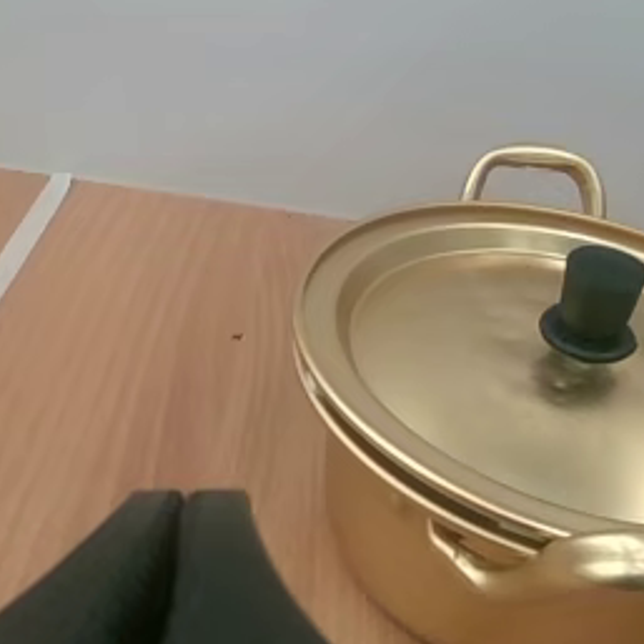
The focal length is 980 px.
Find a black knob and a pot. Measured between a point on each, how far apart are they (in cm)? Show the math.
Black knob: pixel (590, 324), depth ~ 27.3 cm
Pot: pixel (600, 449), depth ~ 24.7 cm
Gap across the image ~ 3.2 cm
Depth gap = 27.3 - 24.7 = 2.6 cm
Straight-line distance = sqrt(gap across the image**2 + depth gap**2) = sqrt(3.2**2 + 2.6**2) = 4.1 cm
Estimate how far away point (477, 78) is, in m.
0.45
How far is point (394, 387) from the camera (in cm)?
26.5
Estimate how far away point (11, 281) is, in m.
0.41
